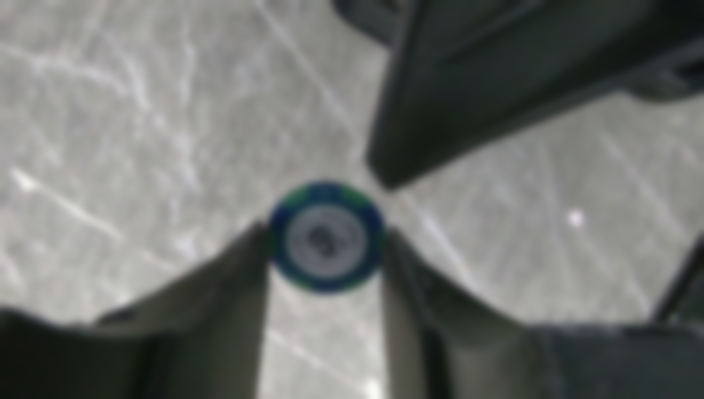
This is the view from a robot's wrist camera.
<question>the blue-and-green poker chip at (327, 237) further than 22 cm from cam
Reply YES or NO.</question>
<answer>NO</answer>
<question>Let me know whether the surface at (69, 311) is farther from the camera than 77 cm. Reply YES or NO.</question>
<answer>NO</answer>
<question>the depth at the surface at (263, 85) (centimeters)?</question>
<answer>approx. 31.6 cm</answer>
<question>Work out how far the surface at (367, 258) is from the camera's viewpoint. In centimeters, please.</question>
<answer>approx. 14.9 cm</answer>
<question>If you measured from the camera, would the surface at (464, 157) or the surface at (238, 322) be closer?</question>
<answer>the surface at (238, 322)</answer>
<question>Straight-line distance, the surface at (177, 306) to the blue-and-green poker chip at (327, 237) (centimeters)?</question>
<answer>approx. 6.9 cm</answer>
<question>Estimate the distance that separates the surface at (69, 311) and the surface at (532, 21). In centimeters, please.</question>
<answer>approx. 35.5 cm</answer>
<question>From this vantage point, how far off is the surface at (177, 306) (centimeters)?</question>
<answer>approx. 8.3 cm</answer>
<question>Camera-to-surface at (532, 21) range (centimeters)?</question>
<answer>approx. 9.9 cm</answer>
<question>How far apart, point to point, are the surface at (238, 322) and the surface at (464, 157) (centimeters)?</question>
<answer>approx. 23.8 cm</answer>
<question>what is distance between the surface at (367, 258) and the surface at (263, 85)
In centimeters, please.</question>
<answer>approx. 20.4 cm</answer>
